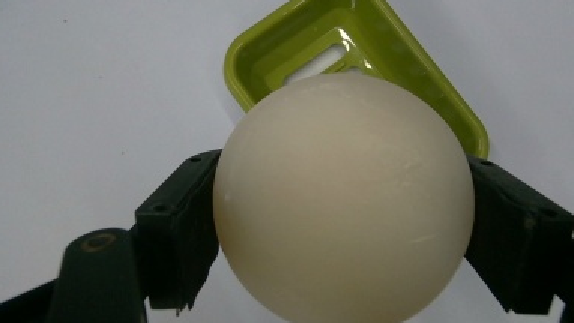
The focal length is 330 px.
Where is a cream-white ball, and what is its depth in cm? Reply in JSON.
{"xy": [344, 196], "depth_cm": 7.2}
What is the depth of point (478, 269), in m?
0.082
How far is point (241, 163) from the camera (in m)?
0.077
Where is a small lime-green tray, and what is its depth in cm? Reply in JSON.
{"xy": [340, 14], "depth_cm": 19.3}
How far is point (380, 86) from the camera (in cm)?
7.9
